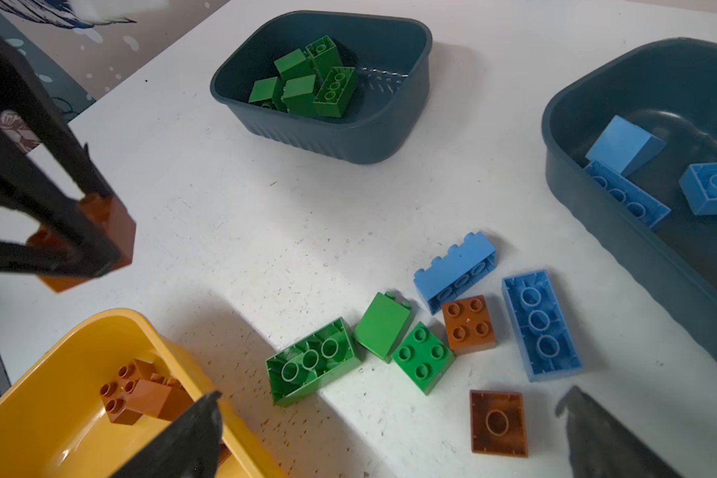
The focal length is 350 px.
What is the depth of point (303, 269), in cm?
32.0
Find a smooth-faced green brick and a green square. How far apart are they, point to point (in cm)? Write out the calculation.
Smooth-faced green brick: pixel (384, 323), depth ≈ 26.2 cm
Green square: pixel (422, 358), depth ≈ 24.0 cm
Offset across the image ≈ 3.1 cm
Depth offset = 26.2 − 24.0 = 2.2 cm
Total distance = √(offset across the image² + depth offset²) = √(3.1² + 2.2²) = 3.8 cm
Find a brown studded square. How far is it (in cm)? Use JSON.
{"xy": [467, 324], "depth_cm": 24.5}
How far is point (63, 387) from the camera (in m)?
0.263
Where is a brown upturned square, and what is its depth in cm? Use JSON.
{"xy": [498, 422], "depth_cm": 21.1}
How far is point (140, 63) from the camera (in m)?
0.666
